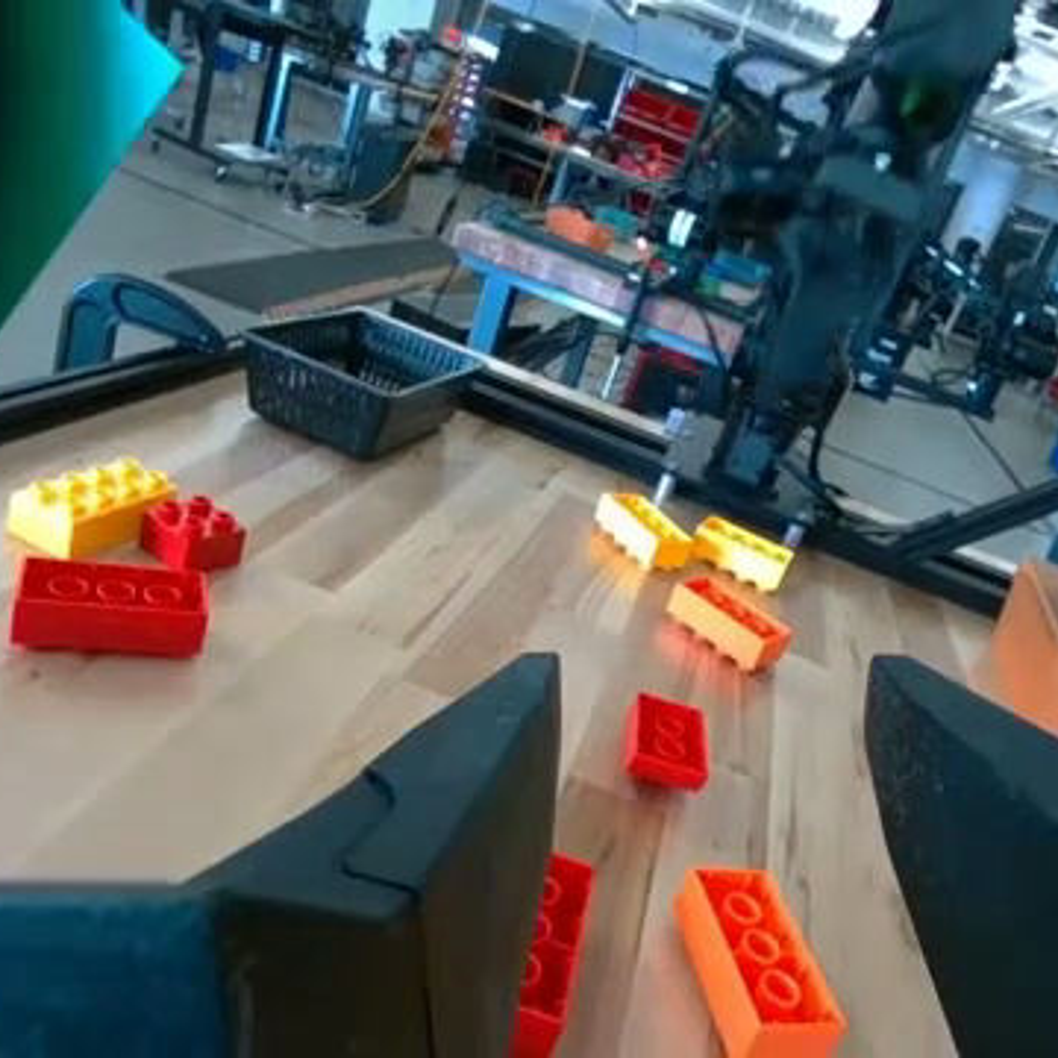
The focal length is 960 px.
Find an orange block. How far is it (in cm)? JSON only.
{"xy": [777, 1015], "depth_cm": 28.9}
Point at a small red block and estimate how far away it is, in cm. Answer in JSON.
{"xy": [189, 530], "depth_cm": 42.5}
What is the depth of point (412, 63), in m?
4.096
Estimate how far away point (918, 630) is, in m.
0.690
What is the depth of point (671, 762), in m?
0.398
